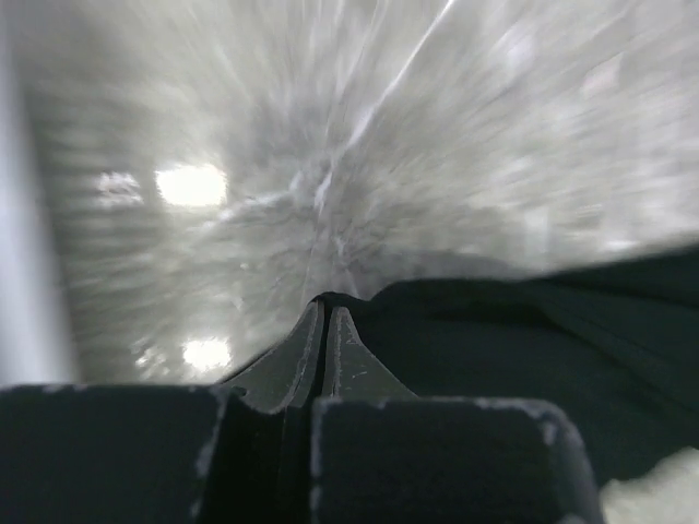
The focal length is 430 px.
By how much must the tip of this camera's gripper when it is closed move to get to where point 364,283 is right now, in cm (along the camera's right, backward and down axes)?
(1.6, -10.9, -0.7)

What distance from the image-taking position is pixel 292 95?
22.7 cm

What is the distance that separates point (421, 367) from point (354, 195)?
11.6cm

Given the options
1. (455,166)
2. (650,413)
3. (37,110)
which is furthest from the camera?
(650,413)

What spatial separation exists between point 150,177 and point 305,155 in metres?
0.082

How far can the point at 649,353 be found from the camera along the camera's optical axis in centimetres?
30.6

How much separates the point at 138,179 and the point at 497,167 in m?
0.205

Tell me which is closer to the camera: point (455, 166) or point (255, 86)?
point (255, 86)

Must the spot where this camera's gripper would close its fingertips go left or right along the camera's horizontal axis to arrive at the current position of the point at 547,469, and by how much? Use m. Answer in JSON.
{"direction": "right", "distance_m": 0.020}

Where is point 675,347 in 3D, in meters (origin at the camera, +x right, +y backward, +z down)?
(0.239, -0.309, 0.061)

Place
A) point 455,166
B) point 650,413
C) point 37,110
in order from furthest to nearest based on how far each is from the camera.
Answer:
point 650,413 > point 455,166 > point 37,110

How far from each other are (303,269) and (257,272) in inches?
1.03

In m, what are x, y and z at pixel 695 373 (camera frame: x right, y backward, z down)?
(0.255, -0.310, 0.080)

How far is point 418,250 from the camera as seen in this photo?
10.28 inches

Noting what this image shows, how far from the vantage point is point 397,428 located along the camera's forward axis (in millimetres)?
32

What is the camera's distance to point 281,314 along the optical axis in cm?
25.1

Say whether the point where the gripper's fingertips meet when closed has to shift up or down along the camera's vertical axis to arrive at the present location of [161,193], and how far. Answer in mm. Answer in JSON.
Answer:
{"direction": "up", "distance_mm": 55}

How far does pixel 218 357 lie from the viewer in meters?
0.248

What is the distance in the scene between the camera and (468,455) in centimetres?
3.1

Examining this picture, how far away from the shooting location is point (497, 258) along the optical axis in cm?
27.4

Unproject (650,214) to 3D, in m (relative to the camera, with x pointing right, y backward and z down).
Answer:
(0.210, -0.293, -0.035)

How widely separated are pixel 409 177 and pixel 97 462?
0.773 feet

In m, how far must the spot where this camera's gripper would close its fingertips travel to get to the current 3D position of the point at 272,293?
0.105

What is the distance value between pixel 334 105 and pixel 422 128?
0.171 feet

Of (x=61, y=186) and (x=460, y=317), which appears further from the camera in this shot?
(x=460, y=317)

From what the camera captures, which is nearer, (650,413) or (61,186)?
(61,186)

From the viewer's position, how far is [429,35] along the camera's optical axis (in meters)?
0.236
